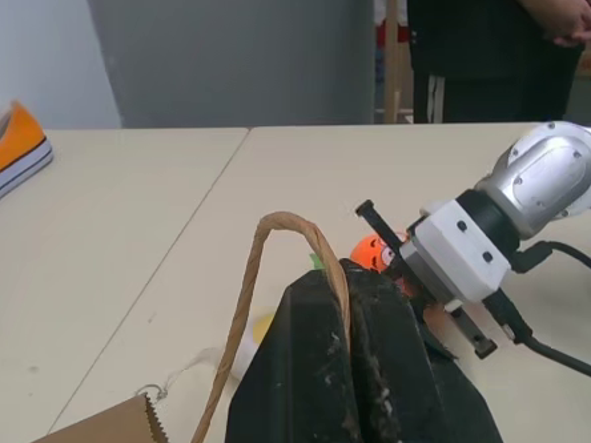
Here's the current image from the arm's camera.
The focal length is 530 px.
How far apart, point to point, are the surface at (458, 294) and the standing person at (509, 3)? (in mm) -> Around 777 millimeters
Next, the distance between the surface at (288, 315) and the surface at (144, 353). (in mm) -> Around 328 millimeters
Now determine: the standing person at (509, 3) or the surface at (506, 310), which is farther from the camera? -> The standing person at (509, 3)
Could you estimate how far the surface at (578, 321) is from the camera? (in mm) -> Around 354 millimeters
How far is the surface at (458, 294) from where the picture was taken? (in mm) -> Around 258 millimeters
I'd like the distance from the camera to the surface at (144, 353). (in mm) -> Around 372 millimeters
the depth at the surface at (21, 119)? (in mm) -> Around 661 millimeters
